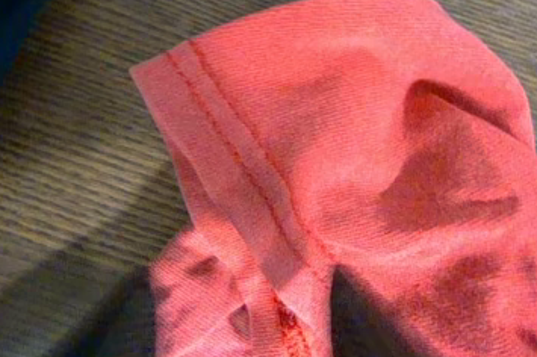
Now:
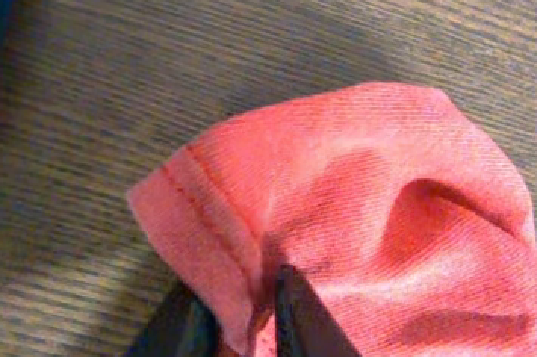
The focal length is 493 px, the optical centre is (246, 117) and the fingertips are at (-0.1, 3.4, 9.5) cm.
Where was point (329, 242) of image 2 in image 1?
[324, 132]
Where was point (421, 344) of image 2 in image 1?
[419, 230]
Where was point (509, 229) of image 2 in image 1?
[502, 124]
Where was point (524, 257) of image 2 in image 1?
[513, 148]
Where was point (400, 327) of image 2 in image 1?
[398, 215]
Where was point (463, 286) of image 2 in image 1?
[456, 174]
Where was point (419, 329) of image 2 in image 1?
[417, 216]
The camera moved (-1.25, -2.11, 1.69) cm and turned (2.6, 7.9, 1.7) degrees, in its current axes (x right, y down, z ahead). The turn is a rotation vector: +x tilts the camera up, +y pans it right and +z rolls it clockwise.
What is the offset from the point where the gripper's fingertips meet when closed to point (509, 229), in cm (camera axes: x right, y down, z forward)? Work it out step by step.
Match in image 1: (502, 124)
Lens distortion: small
Without the rotation = (502, 124) rotated by (-2.6, -7.9, -1.7) degrees = (422, 139)
Parallax in y = 139 - 229 = -90 px
Pixels from centre = 139 - 117 = 22 px
Depth = (focal length * move down - pixels from centre * move ahead) / parallax = (493 * (-2.11) - 22 * 1.69) / (-90) = (-1040.23 - 37.18) / (-90) = -1077.41 / (-90) = 12.0 cm
Right of the camera = (x - centre x) * depth / focal length = (509 - 246) * 12.0 / 493 = 6.4 cm
Down from the camera = (y - centre y) * depth / focal length = (229 - 117) * 12.0 / 493 = 2.7 cm
Offset = (right, down, depth) - fingertips = (6.4, 2.7, 12.0) - (-0.1, 3.4, 9.5) = (6.5, -0.7, 2.5) cm
Would closing now pinch that exact spot? no
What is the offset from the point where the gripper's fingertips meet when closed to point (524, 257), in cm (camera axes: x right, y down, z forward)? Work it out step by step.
Match in image 1: (513, 148)
Lens distortion: small
Without the rotation = (513, 148) rotated by (-2.6, -7.9, -1.7) degrees = (432, 161)
Parallax in y = 161 - 257 = -96 px
Pixels from centre = 161 - 117 = 44 px
Depth = (focal length * move down - pixels from centre * move ahead) / parallax = (493 * (-2.11) - 44 * 1.69) / (-96) = (-1040.23 - 74.36) / (-96) = -1114.59 / (-96) = 11.6 cm
Right of the camera = (x - centre x) * depth / focal length = (524 - 246) * 11.6 / 493 = 6.5 cm
Down from the camera = (y - centre y) * depth / focal length = (257 - 117) * 11.6 / 493 = 3.3 cm
Offset = (right, down, depth) - fingertips = (6.5, 3.3, 11.6) - (-0.1, 3.4, 9.5) = (6.6, -0.1, 2.1) cm
Would closing now pinch that exact spot? no
